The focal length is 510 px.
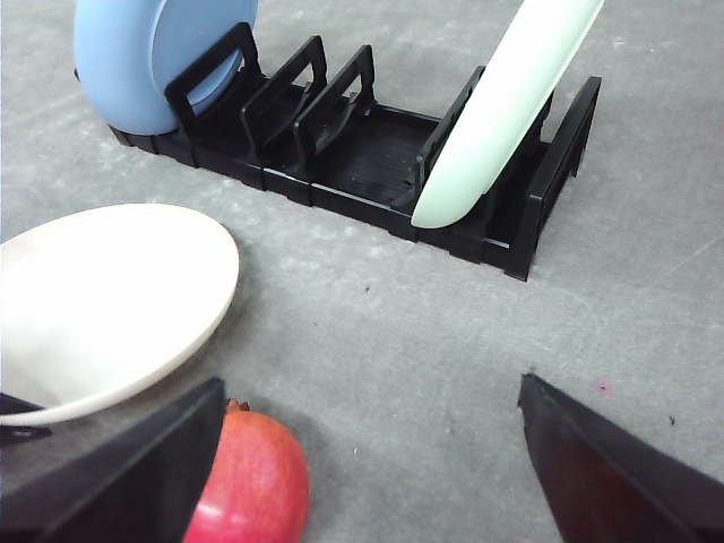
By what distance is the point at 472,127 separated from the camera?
9.30 inches

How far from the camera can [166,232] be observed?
0.41 metres

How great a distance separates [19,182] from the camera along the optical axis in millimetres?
480

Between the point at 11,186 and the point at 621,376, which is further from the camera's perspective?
the point at 11,186

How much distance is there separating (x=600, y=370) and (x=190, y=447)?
0.860ft

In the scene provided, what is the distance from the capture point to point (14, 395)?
343 mm

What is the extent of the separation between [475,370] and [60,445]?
26.0cm

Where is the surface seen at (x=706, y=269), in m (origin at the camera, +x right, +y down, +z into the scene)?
(0.216, 0.000, 0.332)

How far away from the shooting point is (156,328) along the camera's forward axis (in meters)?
0.36

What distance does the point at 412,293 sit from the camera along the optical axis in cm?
35.0

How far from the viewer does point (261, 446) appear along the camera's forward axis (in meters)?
0.24

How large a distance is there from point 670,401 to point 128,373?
0.33 m

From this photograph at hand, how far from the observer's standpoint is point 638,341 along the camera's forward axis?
309 millimetres

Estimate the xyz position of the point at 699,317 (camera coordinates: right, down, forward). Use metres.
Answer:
(0.200, 0.029, 0.313)

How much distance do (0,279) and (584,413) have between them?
45.3cm

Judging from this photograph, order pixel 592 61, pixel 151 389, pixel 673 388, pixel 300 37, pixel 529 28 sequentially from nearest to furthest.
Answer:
1. pixel 529 28
2. pixel 673 388
3. pixel 151 389
4. pixel 592 61
5. pixel 300 37

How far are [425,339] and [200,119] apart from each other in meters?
0.28

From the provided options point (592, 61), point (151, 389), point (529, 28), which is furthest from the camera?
point (592, 61)

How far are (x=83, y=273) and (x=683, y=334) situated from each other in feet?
1.39

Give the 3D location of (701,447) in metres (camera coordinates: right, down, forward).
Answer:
(0.174, 0.093, 0.270)

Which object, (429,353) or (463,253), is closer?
(429,353)

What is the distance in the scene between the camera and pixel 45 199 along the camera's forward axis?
0.46 m
